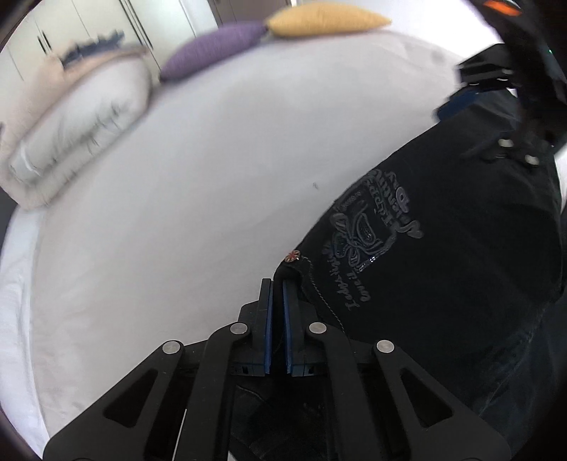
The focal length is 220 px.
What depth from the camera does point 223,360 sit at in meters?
0.06

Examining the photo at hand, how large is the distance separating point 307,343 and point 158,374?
55mm

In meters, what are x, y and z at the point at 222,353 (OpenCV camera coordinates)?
(-0.019, 0.041, 0.065)

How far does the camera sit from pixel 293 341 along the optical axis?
0.08 metres

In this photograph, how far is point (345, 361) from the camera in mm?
61

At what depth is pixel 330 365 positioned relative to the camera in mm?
59

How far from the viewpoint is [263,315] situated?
94mm

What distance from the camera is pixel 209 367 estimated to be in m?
0.06

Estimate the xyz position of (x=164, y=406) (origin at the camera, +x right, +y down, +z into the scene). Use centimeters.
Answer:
(-3.3, 5.1, 4.3)

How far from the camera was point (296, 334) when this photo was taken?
0.08m

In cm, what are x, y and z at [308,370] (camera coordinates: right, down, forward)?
(1.1, 4.9, 6.8)

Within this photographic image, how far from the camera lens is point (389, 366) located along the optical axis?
0.06 metres

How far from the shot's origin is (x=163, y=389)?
4.8cm

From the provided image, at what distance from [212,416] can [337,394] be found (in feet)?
0.11
